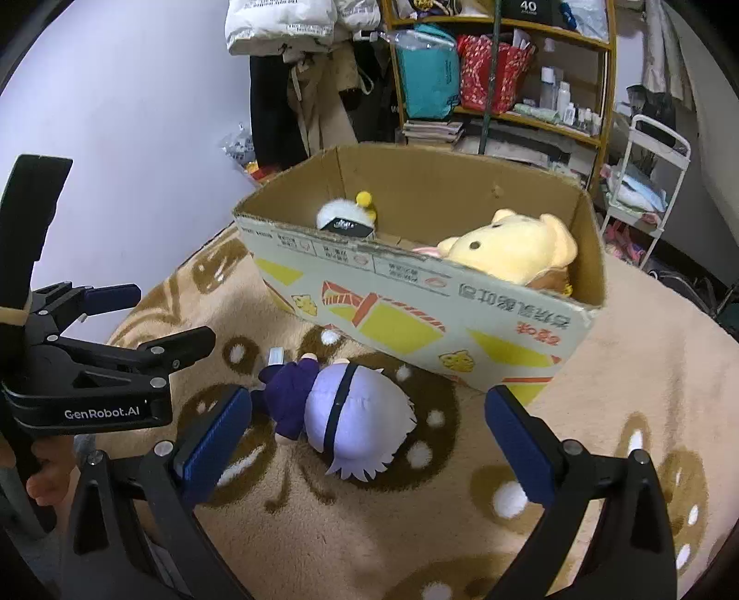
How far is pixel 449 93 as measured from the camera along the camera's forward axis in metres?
0.664

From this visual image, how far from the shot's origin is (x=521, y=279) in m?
0.141

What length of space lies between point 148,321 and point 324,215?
11.72 inches

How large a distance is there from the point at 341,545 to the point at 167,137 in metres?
1.209

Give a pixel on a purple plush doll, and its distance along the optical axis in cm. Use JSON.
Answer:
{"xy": [341, 416], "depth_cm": 15.6}

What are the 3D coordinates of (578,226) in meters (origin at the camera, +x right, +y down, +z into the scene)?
(0.163, -0.062, 0.171)

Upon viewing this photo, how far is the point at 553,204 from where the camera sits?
7.50 inches

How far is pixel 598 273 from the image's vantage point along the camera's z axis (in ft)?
0.367

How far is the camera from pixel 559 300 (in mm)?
102

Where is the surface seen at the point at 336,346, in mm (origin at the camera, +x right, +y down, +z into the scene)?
(-27, 34, 239)

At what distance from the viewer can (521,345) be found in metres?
0.134

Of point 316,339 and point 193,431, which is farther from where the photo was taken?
point 316,339

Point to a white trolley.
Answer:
(647,185)

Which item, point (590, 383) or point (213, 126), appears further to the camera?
point (213, 126)

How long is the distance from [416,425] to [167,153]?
1.160 meters

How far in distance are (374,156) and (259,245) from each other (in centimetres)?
14.3

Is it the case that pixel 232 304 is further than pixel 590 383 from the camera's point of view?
Yes

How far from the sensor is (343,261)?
16.0cm

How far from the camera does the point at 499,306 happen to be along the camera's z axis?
4.85 inches

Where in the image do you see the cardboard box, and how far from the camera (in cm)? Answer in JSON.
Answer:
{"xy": [416, 313], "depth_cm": 16.2}
